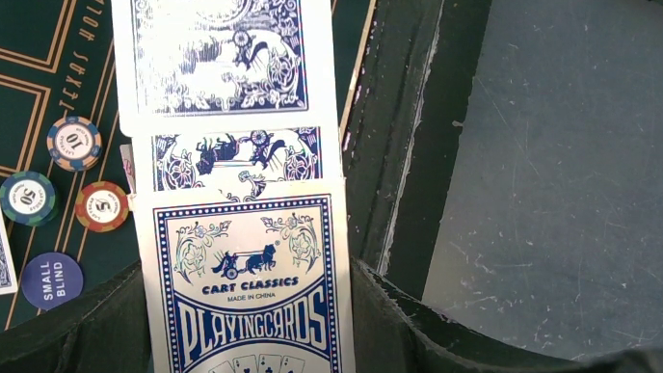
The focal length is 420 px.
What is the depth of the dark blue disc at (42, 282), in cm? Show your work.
Real span ≈ 4.8 cm
Endpoints: (23, 292), (78, 266)
Apparent span = sqrt((78 - 23)^2 + (292 - 266)^2) = 61 px
Distance from the camera = focal length * real span / apparent span = 420 * 4.8 / 61 = 33.0 cm
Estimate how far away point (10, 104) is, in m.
0.331
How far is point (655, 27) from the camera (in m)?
0.441
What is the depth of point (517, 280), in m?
0.411
